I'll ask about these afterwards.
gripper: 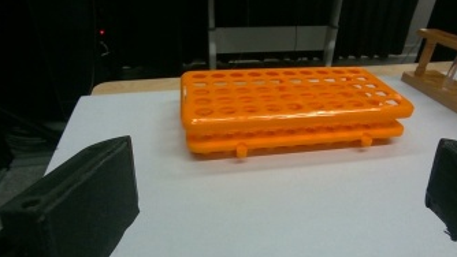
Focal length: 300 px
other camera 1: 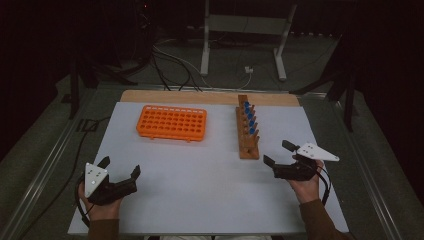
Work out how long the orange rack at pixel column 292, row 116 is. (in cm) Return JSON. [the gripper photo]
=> {"answer_cm": 24.2}
